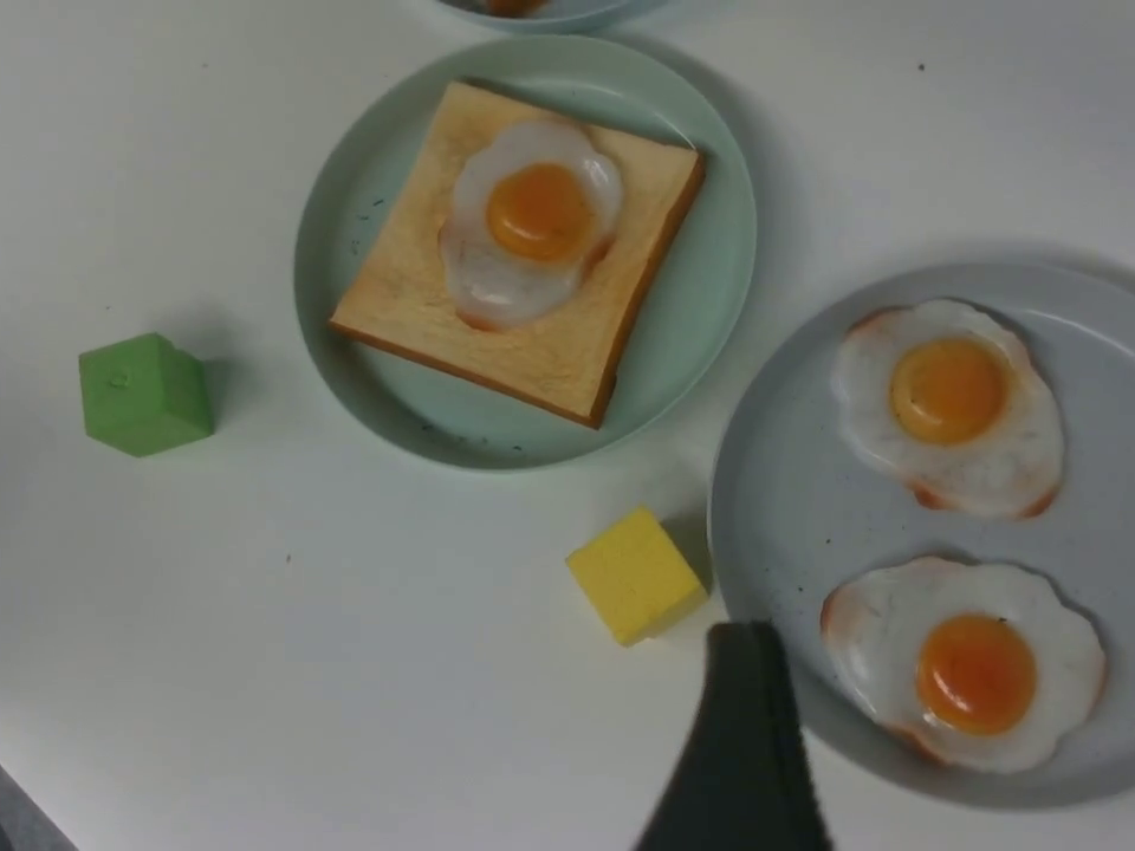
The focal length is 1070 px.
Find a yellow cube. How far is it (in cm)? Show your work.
Position in the image: (634, 575)
Opposite edges: (604, 532), (669, 626)
Apparent size = √((669 − 604)² + (626 − 532)²) = 114 px
Real size ≈ 3.9 cm
Distance = focal length × real size / apparent size = 1070 × 3.9 / 114 = 36.6 cm
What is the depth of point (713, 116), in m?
0.426
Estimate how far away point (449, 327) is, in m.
0.421
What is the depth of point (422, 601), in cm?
41.4
